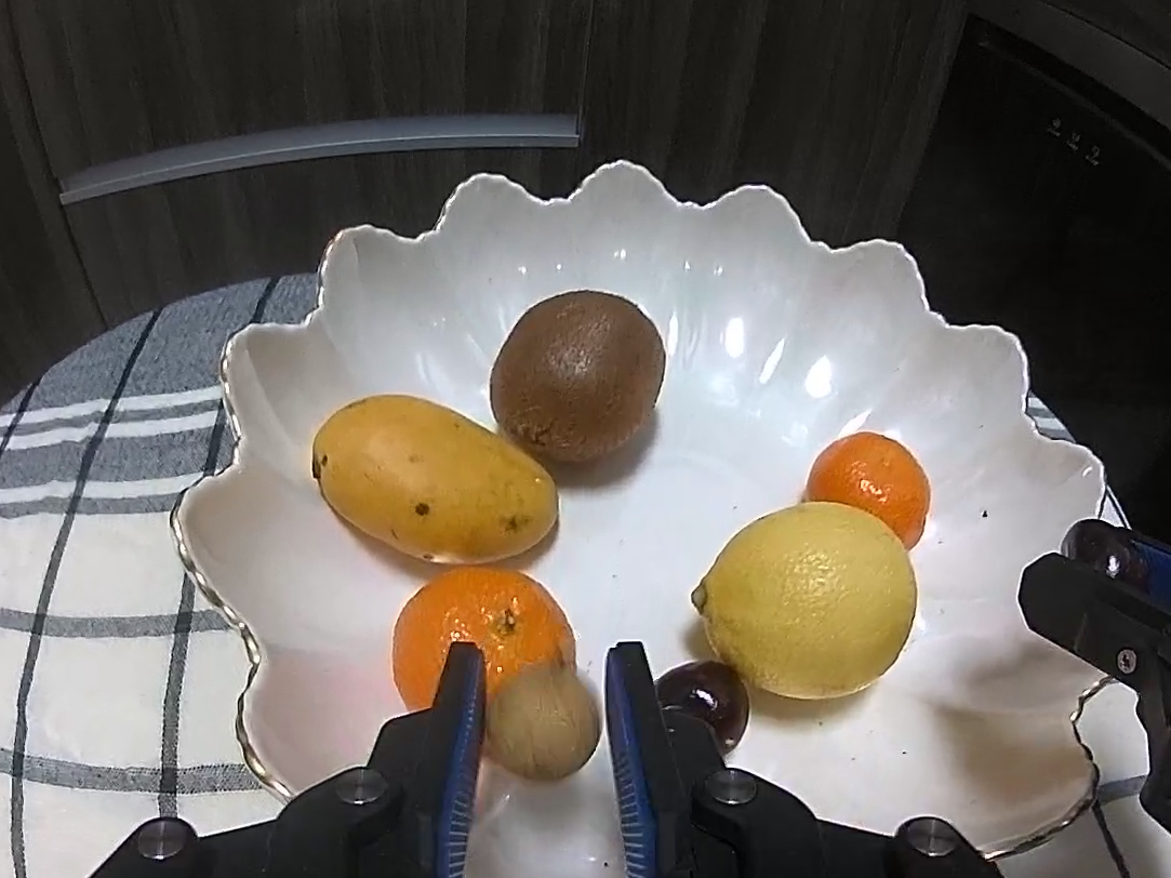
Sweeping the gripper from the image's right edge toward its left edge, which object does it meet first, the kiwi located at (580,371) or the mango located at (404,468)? The kiwi.
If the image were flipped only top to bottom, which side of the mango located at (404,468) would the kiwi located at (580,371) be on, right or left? Right.
